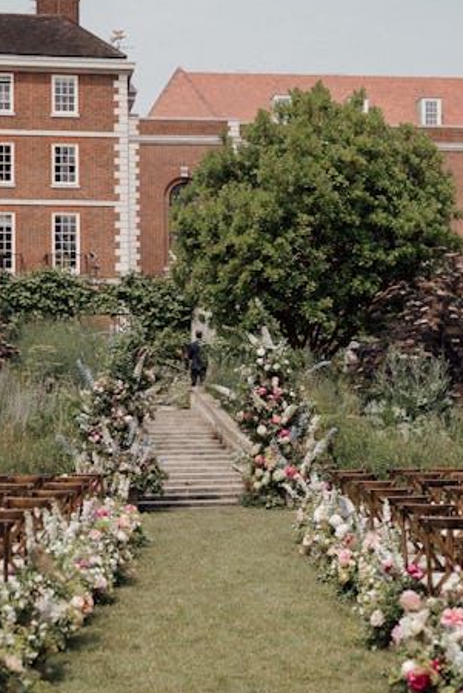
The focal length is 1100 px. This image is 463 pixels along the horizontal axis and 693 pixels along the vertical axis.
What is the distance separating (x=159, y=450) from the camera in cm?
2365

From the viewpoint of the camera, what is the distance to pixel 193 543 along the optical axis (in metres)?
14.9

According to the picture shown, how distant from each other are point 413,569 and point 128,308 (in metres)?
35.5

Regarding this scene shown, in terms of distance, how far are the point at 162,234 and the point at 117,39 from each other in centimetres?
872

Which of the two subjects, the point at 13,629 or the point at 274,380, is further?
the point at 274,380

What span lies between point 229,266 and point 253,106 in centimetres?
2224

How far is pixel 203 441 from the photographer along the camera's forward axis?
24.8 m

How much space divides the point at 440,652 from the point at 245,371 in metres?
13.7

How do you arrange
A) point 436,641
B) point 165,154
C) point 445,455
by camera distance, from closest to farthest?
point 436,641, point 445,455, point 165,154

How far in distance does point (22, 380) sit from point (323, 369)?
25.9 feet

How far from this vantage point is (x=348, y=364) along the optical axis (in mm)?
24497

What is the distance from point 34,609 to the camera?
8191 mm

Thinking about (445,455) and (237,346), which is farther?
(237,346)

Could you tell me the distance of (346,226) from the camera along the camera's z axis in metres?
35.3

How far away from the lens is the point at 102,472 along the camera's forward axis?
1776cm

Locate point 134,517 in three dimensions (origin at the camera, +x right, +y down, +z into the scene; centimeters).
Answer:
(-123, 217, 1391)

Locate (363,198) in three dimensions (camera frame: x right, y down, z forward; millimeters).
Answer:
(4170, -4654, 35048)

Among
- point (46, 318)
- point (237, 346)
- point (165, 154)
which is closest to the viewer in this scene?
point (237, 346)

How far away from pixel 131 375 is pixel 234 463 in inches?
157

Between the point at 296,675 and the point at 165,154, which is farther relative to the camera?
the point at 165,154

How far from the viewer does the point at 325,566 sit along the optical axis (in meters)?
12.2

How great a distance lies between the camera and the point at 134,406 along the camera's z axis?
18867 mm

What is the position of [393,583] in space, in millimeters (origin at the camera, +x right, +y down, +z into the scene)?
(1322, 1940, 8994)
